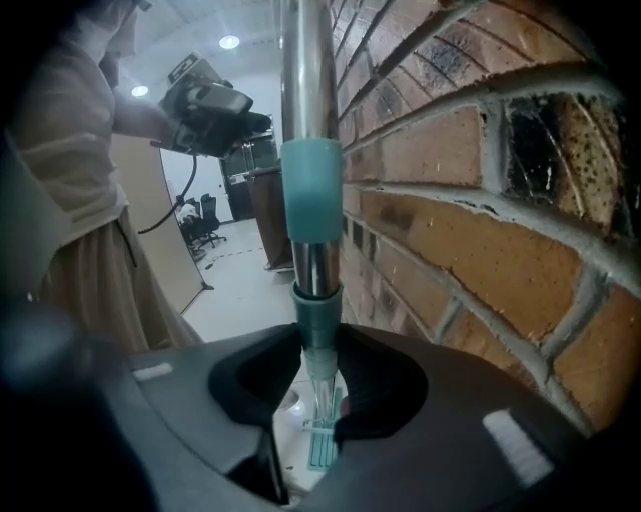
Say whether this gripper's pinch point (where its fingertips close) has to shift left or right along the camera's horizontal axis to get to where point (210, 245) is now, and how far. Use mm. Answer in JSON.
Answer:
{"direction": "left", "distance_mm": 2443}

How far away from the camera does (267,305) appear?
4.164 ft

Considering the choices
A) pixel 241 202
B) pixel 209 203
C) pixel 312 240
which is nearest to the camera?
pixel 312 240

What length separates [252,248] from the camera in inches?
96.66

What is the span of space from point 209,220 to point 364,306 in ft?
12.317

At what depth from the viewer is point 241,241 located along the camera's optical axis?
9.361ft

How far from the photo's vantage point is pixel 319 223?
0.219ft

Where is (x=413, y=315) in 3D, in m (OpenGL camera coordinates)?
(0.098, -0.069, -0.139)

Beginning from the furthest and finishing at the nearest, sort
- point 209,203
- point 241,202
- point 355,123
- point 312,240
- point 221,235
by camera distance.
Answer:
point 241,202 > point 221,235 > point 209,203 > point 355,123 > point 312,240

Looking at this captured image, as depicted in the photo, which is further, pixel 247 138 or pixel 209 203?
pixel 209 203

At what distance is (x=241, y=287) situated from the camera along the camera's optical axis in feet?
5.032

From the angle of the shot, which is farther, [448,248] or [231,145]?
[231,145]

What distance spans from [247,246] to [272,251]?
150.2 centimetres

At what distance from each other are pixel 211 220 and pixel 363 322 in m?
3.744

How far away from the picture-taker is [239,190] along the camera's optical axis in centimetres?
412.7

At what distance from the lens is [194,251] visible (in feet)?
8.645

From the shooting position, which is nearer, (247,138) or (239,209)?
(247,138)

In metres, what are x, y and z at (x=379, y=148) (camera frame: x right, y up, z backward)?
(0.065, 0.116, -0.145)

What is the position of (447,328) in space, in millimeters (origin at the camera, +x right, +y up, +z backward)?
(101, -63, -92)

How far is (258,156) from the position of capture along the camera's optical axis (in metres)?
4.005

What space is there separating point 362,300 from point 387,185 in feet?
0.797

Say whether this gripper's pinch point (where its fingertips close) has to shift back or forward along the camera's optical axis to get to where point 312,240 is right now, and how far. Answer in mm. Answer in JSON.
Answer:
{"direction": "back", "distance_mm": 38}

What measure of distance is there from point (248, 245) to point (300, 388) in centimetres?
244.9

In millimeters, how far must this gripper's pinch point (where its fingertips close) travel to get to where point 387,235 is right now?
130

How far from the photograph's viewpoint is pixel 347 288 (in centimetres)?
43.7

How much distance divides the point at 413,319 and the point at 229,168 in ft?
17.871

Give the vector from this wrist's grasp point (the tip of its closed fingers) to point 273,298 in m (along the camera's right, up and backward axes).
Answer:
(-0.436, -0.397, -1.240)
